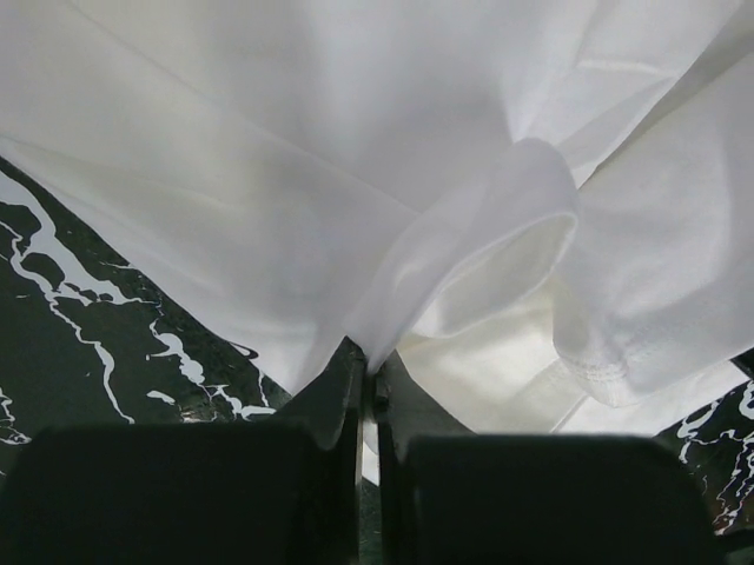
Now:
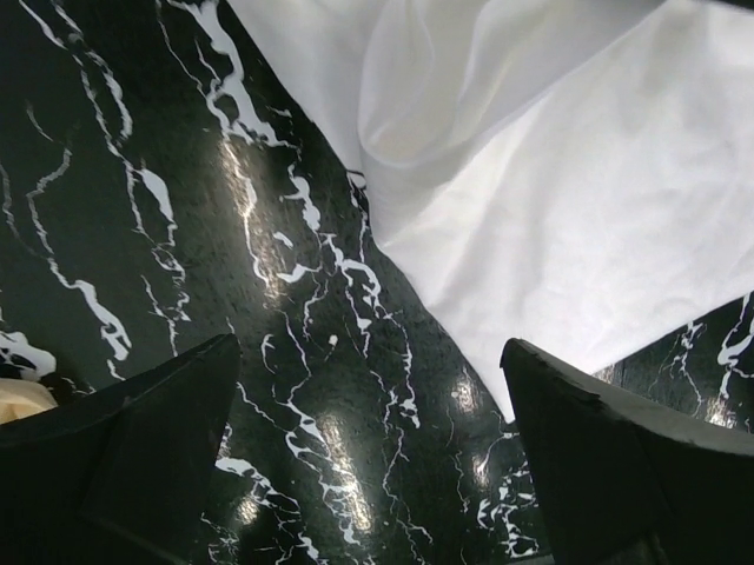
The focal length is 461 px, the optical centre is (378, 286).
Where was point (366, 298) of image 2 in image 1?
hidden
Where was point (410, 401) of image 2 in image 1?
hidden
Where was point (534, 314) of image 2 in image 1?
hidden
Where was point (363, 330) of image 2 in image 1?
hidden
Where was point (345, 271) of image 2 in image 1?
[247, 416]
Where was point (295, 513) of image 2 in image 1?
out of view
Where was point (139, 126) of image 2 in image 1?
out of view
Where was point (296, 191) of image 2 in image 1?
[167, 349]
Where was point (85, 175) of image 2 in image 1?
out of view
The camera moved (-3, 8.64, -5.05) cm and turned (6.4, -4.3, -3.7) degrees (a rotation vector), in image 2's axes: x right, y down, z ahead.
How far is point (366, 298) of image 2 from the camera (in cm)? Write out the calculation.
Same point in image 1: hidden, so can't triangulate
Depth: about 26.1 cm
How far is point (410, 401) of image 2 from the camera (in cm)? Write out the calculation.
Same point in image 1: hidden, so can't triangulate
Depth: about 30.0 cm
